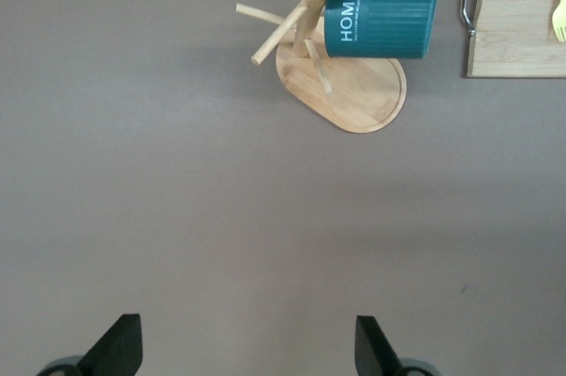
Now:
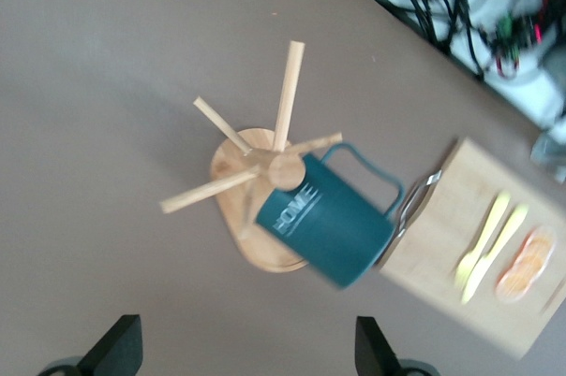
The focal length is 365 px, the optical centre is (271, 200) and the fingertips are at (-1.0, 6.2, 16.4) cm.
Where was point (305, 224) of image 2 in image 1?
[362, 22]
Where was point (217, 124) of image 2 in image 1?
[262, 16]
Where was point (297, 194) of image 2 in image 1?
[343, 1]
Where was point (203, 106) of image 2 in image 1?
[244, 8]
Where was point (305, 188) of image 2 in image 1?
out of view
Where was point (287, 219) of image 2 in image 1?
[347, 25]
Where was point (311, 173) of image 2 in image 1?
out of view
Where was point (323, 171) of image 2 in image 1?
out of view
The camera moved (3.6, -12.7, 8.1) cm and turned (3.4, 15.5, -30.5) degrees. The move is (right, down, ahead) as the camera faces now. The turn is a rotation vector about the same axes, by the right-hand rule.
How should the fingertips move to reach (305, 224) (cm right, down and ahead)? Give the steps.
Match in image 1: (362, 22)
Lens distortion: small
With the camera's turn undone = (362, 22) rotated by (-3.4, -15.5, 30.5) degrees = (331, 97)
Shift in y = 97 − 224 = -127 px
Pixels from centre = 97 − 200 = -103 px
Depth = (focal length × move down − pixels from centre × move ahead) ÷ shift = (365 × (-12.7) − (-103) × 8.1) ÷ (-127) = (-4635.5 − (-834.3)) ÷ (-127) = -3801.2 ÷ (-127) = 29.9 cm
Right of the camera = (x − centre x) × depth ÷ focal length = (305 − 271) × 29.9 ÷ 365 = 2.8 cm
Down from the camera = (y − centre y) × depth ÷ focal length = (224 − 200) × 29.9 ÷ 365 = 2.0 cm
From the fingertips = (right, down, depth) − fingertips = (2.8, 2.0, 29.9) − (-1.0, 6.2, 16.4) = (3.8, -4.2, 13.5) cm
Between the fingers? no
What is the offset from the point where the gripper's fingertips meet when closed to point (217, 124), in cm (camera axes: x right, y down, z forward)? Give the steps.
Match in image 1: (262, 16)
Lens distortion: small
With the camera's turn undone = (262, 16) rotated by (-3.4, -15.5, 30.5) degrees = (256, 35)
Shift in y = 35 − 124 = -89 px
Pixels from centre = 35 − 200 = -165 px
Depth = (focal length × move down − pixels from centre × move ahead) ÷ shift = (365 × (-12.7) − (-165) × 8.1) ÷ (-89) = (-4635.5 − (-1336.5)) ÷ (-89) = -3299 ÷ (-89) = 37.1 cm
Right of the camera = (x − centre x) × depth ÷ focal length = (217 − 271) × 37.1 ÷ 365 = -5.5 cm
Down from the camera = (y − centre y) × depth ÷ focal length = (124 − 200) × 37.1 ÷ 365 = -7.7 cm
From the fingertips = (right, down, depth) − fingertips = (-5.5, -7.7, 37.1) − (-1.0, 6.2, 16.4) = (-4.5, -13.9, 20.7) cm
Between the fingers? no
